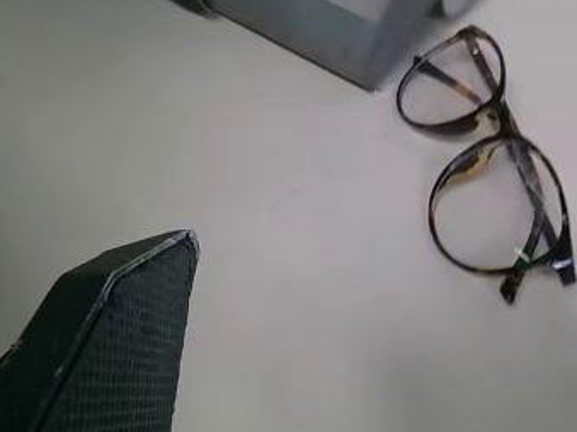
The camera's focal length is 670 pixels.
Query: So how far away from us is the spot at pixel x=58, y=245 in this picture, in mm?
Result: 242 millimeters or so.
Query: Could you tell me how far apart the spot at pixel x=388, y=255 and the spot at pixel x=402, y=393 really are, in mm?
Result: Straight line: 52 millimeters.
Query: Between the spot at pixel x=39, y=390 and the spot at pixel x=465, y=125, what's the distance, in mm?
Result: Roughly 237 millimeters in a straight line.
